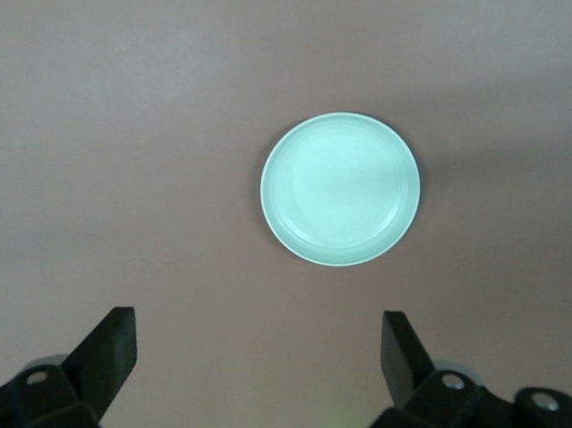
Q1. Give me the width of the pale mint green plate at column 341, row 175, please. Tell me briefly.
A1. Close to 0.200 m.

